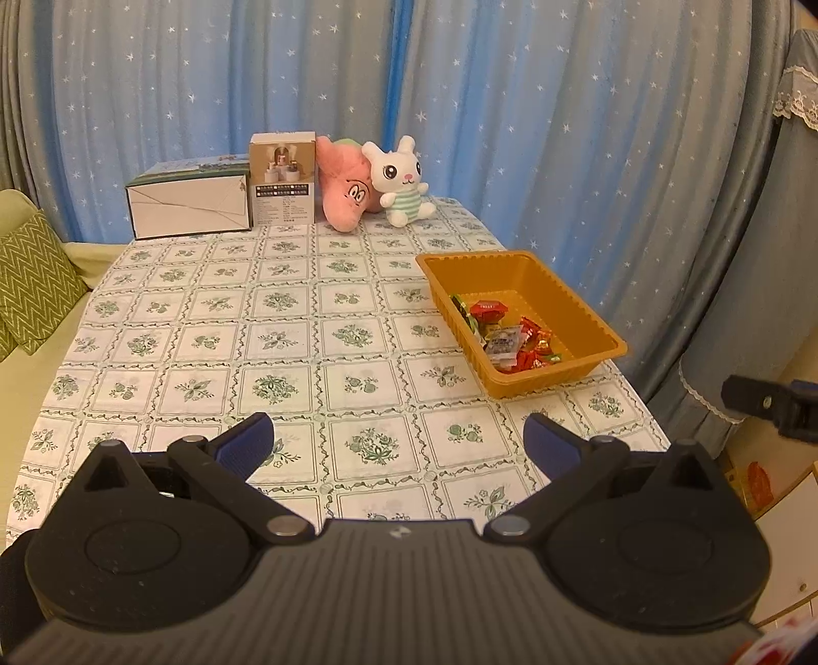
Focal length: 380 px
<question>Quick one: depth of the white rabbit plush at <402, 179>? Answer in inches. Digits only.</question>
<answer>29.5</answer>
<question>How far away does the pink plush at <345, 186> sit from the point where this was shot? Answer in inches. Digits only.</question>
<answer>30.1</answer>
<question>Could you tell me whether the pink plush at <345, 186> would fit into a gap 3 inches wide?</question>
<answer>No.</answer>
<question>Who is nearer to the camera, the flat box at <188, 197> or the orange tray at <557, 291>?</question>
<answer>orange tray</answer>
